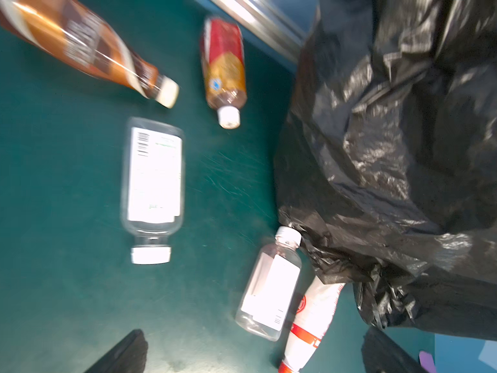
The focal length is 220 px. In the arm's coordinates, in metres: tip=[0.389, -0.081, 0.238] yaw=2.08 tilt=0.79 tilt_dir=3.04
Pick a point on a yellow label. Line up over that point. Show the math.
Yellow label: at (227, 71)
Where the gripper would land: (166, 275)
Error right in the image ≈ 0.055 m
Error up in the image ≈ 0.258 m
Image right, in the arm's axes = (cos(yaw), sin(yaw)) = (cos(2.08), sin(2.08)) = (-0.487, 0.873)
Image up, in the arm's axes = (-sin(yaw), cos(yaw)) = (-0.873, -0.487)
Move = error right × image right + error up × image up = 0.055 × (-0.487, 0.873) + 0.258 × (-0.873, -0.487) = (-0.252, -0.078) m
Goal = tip + move = (0.389, -0.081) + (-0.252, -0.078) = (0.137, -0.159) m
Length of the move = √((-0.252)² + (-0.078)²) = 0.264 m
Lined up to begin with (within 0.02 m)? 0.264 ≥ 0.02, so no
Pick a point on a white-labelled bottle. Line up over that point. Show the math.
White-labelled bottle: at (265, 301)
Where the gripper would land: (166, 275)
Error right in the image ≈ 0.128 m
Error up in the image ≈ -0.037 m
Image right, in the arm's axes = (cos(yaw), sin(yaw)) = (cos(2.08), sin(2.08)) = (-0.487, 0.873)
Image up, in the arm's axes = (-sin(yaw), cos(yaw)) = (-0.873, -0.487)
Move = error right × image right + error up × image up = 0.128 × (-0.487, 0.873) + (-0.037) × (-0.873, -0.487) = (-0.030, 0.130) m
Goal = tip + move = (0.389, -0.081) + (-0.030, 0.130) = (0.359, 0.049) m
Length of the move = √((-0.030)² + 0.130²) = 0.133 m
Lined up to begin with (within 0.02 m)? 0.133 ≥ 0.02, so no
